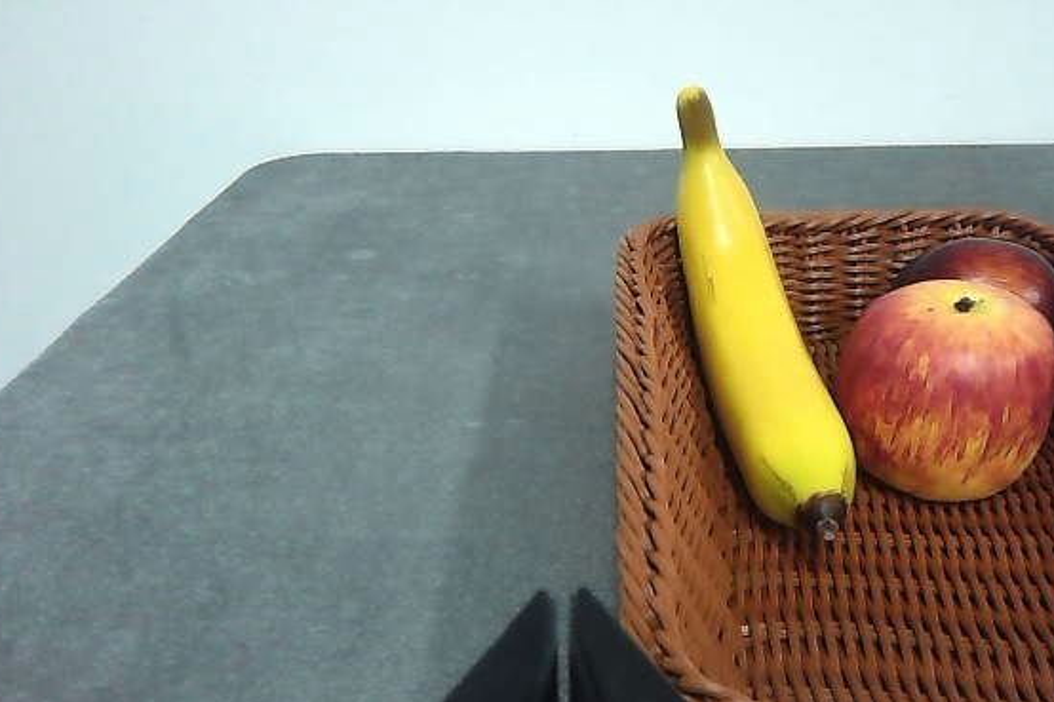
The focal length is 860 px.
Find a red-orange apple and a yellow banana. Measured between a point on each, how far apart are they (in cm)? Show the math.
Red-orange apple: at (946, 383), depth ≈ 27.5 cm
Yellow banana: at (760, 352), depth ≈ 31.2 cm
Gap across the image ≈ 5.2 cm
Depth gap = 31.2 − 27.5 = 3.7 cm
Distance = √(gap across the image² + depth gap²) = √(5.2² + 3.7²) = 6.4 cm
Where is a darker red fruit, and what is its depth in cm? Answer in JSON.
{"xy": [990, 263], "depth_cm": 32.9}
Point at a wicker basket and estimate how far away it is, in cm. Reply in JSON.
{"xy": [701, 674], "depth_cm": 18.5}
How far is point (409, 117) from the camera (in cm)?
68.8
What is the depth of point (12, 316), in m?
0.797
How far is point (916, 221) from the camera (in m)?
0.393
